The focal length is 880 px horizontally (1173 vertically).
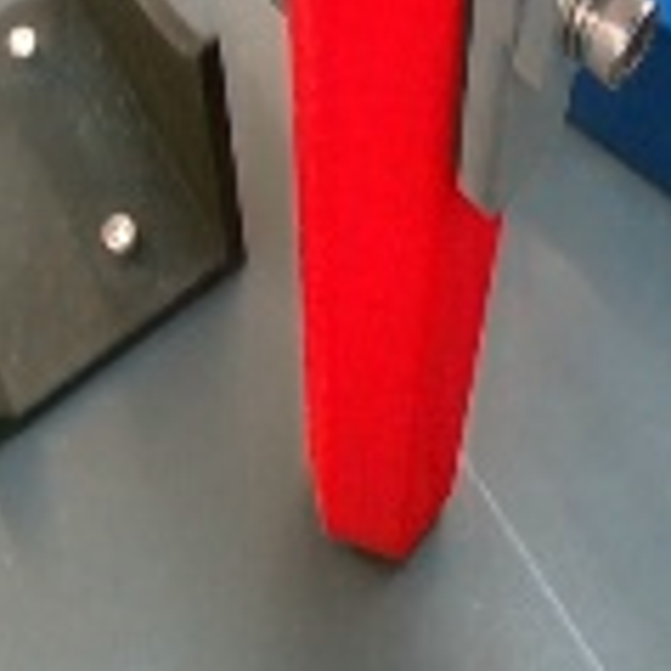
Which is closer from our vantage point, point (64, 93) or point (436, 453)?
point (436, 453)

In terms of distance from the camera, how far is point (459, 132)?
0.438 feet

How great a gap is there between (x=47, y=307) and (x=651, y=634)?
0.611 feet

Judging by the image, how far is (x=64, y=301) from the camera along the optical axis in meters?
0.271

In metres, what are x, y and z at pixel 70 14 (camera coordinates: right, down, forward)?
(-0.097, -0.088, 0.318)

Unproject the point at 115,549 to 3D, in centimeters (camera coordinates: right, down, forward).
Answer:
(-6.0, 4.3, 24.8)

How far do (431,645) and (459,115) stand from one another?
136 mm

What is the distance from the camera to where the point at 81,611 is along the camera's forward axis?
241mm

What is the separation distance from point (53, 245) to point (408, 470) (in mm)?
138

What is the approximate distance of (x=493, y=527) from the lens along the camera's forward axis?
0.249 metres

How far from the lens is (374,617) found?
24.0cm

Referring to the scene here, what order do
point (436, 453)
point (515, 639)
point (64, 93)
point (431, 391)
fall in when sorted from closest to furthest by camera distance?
point (431, 391)
point (436, 453)
point (515, 639)
point (64, 93)

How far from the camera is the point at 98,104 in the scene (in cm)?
30.1

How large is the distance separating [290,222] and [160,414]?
0.208 feet

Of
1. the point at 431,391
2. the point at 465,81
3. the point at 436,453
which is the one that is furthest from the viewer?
the point at 436,453

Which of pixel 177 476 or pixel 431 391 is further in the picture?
pixel 177 476

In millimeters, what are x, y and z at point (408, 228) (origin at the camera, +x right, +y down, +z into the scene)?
(13, -14, 149)

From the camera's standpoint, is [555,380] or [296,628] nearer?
[296,628]

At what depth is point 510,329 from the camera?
273 mm

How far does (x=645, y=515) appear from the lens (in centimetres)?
24.9

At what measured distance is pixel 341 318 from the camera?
0.562 ft
